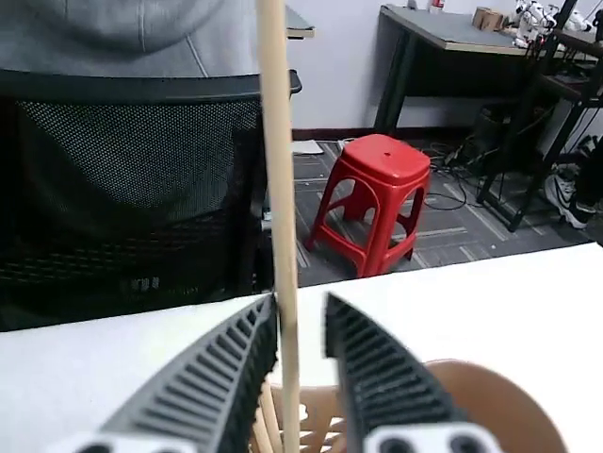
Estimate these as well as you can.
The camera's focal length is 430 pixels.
Q: Could you estimate how far the spot at column 337, row 57 is from the camera? (in feet)
A: The distance from the camera to the spot at column 337, row 57 comes out to 7 ft.
Q: Give me the depth of the spot at column 562, row 206. (in feet)
A: The distance between the lens and the spot at column 562, row 206 is 6 ft.
Q: Measure the spot at column 243, row 393 to the spot at column 562, row 206, straight line. (in feet)
A: The distance from the spot at column 243, row 393 to the spot at column 562, row 206 is 7 ft.
Q: Which is the closer of the two, the spot at column 590, row 125 or the spot at column 243, row 393?
A: Between the spot at column 590, row 125 and the spot at column 243, row 393, the one that comes first in depth is the spot at column 243, row 393.
